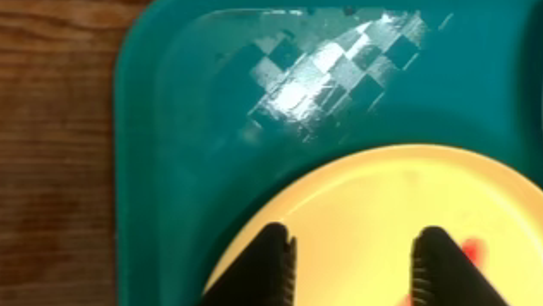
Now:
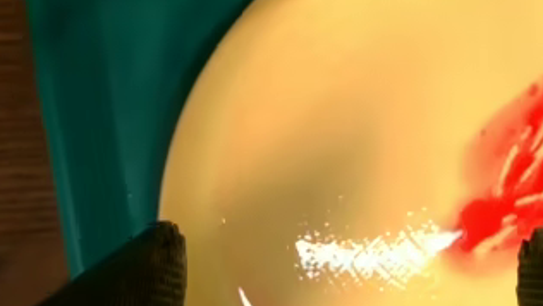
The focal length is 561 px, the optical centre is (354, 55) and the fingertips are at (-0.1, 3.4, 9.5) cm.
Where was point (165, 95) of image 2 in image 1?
[192, 270]
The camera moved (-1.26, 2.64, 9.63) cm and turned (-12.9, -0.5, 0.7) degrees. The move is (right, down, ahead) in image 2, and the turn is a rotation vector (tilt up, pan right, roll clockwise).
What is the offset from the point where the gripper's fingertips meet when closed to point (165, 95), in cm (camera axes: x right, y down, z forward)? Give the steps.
Same point in image 1: (192, 270)
Lens distortion: small
With the camera's turn undone = (192, 270) rotated by (12.9, 0.5, -0.7) degrees = (208, 136)
Shift in x = 208 - 165 = 43 px
Pixels from centre = 208 - 354 = -146 px
Depth = (focal length * move right - pixels from centre * move ahead) / shift = (561 * (-1.26) - (-146) * 9.63) / 43 = (-706.86 - (-1405.98)) / 43 = 699.12 / 43 = 16.3 cm
Right of the camera = (x - centre x) * depth / focal length = (165 - 354) * 16.3 / 561 = -5.5 cm
Down from the camera = (y - centre y) * depth / focal length = (95 - 55) * 16.3 / 561 = 1.2 cm
Offset = (right, down, depth) - fingertips = (-5.5, 1.2, 16.3) - (-0.1, 3.4, 9.5) = (-5.4, -2.2, 6.8) cm
Would closing now pinch that exact spot? no
